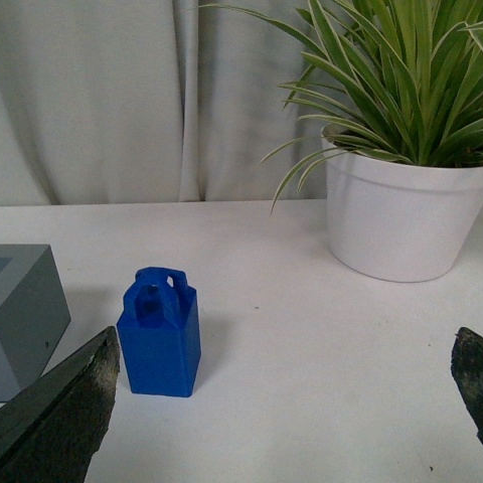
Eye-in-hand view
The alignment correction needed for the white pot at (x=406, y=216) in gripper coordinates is 5.4 in right and 3.5 in down.
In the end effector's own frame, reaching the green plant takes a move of 5.6 in right, 0.9 in up and 11.0 in forward.
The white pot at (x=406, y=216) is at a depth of 14.3 in.
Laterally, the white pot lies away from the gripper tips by 5.4 in right.
